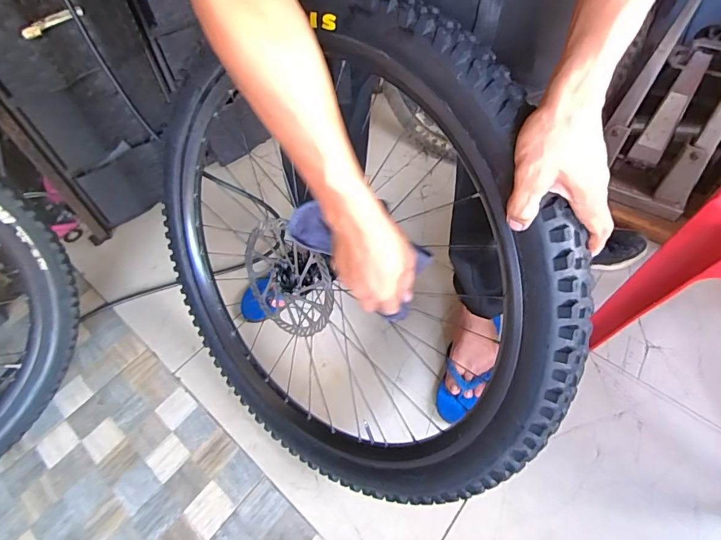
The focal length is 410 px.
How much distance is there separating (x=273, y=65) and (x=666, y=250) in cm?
60.2

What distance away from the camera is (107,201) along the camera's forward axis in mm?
1080

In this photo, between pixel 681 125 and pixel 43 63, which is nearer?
pixel 43 63

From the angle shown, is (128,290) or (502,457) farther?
(128,290)

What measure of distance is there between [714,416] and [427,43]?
857 millimetres

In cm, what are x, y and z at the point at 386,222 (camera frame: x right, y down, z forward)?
(2.6, -4.9, 41.9)

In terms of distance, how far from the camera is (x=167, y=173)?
0.733m

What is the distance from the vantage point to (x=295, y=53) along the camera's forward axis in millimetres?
359

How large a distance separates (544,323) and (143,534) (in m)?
0.749

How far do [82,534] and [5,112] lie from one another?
0.822 meters

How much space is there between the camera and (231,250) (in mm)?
1045

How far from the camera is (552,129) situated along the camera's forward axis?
0.322 metres

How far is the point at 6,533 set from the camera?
727 mm

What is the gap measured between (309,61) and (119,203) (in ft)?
3.163

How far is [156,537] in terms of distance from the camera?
0.722 m

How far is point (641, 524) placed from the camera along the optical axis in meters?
0.704

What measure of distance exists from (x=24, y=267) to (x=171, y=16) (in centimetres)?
63.2

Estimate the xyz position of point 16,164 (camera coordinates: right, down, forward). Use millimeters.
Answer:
(-909, -281, 1051)

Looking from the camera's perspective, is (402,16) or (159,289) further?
(159,289)

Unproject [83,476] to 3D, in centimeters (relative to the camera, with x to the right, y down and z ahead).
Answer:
(-52.3, 38.6, 78.6)

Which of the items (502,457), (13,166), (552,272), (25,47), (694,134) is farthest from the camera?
(13,166)

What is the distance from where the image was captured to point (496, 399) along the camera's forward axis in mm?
477

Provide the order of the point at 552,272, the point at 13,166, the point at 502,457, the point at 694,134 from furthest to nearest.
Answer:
the point at 13,166 > the point at 694,134 > the point at 502,457 > the point at 552,272
